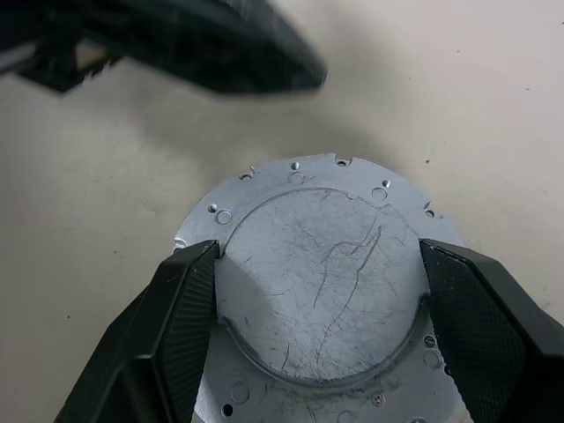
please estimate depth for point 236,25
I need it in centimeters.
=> 7.7 cm
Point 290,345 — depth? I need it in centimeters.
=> 8.5 cm
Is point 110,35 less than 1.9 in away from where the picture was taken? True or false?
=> false
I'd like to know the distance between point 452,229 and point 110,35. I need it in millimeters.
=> 106 mm
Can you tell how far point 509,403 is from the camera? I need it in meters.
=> 0.061 m
